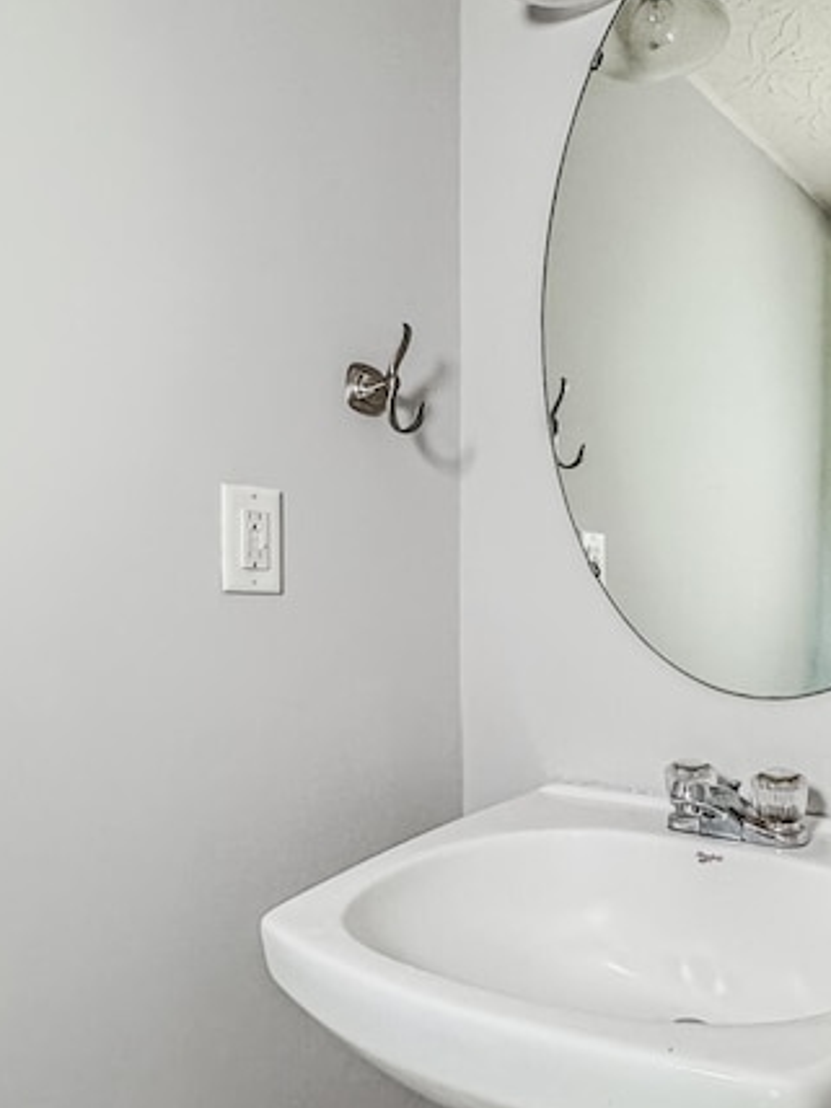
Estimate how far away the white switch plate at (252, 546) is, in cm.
101.7
